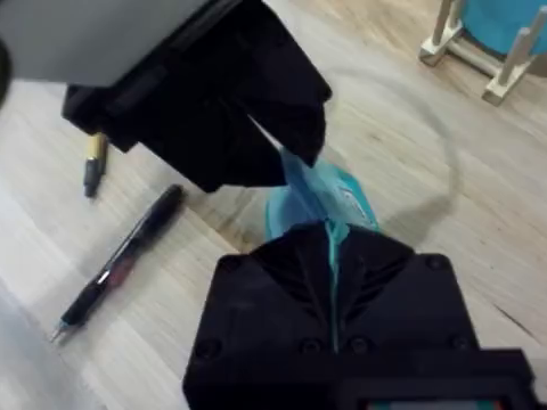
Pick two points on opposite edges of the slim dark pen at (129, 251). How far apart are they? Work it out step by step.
Physical size ≈ 13.8 cm
Endpoints: (61, 335), (181, 189)
Apparent size = √((181 - 61)² + (335 - 189)²) = 189 px
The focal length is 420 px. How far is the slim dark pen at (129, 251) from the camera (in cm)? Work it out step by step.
Distance = focal length · physical size / apparent size = 420 · 13.8 / 189 = 30.7 cm
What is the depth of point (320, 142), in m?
0.232
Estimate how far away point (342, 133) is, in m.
0.358
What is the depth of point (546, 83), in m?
0.363
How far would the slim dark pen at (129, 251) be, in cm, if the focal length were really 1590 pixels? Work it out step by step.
Distance = focal length · physical size / apparent size = 1590 · 13.8 / 189 = 116.1 cm
